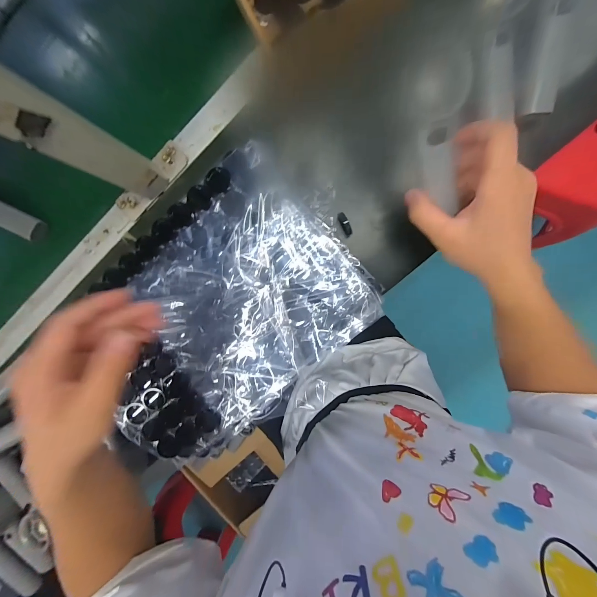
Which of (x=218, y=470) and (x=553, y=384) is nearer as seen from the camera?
(x=553, y=384)

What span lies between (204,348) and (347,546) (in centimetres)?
24.9

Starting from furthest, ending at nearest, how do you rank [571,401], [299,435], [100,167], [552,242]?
[552,242] → [299,435] → [100,167] → [571,401]

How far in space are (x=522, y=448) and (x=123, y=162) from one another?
1.589ft

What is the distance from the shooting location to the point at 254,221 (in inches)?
12.71

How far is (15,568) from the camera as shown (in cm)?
44.4

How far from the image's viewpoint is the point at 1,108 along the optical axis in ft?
0.628

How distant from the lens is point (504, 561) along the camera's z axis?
157 millimetres

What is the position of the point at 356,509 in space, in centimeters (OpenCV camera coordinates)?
(5.0, 18.2, 23.0)

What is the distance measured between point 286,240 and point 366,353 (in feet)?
0.953

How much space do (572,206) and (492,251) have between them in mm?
647

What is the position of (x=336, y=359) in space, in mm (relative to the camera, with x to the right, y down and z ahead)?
(75, 122, 530)

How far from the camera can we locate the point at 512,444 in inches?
9.23

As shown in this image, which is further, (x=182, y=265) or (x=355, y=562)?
(x=182, y=265)

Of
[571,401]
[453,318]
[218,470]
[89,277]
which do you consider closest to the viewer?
[571,401]

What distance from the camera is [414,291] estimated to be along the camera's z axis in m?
0.592

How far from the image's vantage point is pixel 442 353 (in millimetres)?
559

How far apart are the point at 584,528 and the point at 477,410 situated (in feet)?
1.311

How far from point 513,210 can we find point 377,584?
0.964ft

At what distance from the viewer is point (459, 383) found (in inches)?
20.99

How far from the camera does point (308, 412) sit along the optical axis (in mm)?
458

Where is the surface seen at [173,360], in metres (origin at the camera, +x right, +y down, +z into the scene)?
(-0.166, 0.082, 0.353)

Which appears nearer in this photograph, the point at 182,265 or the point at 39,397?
the point at 39,397
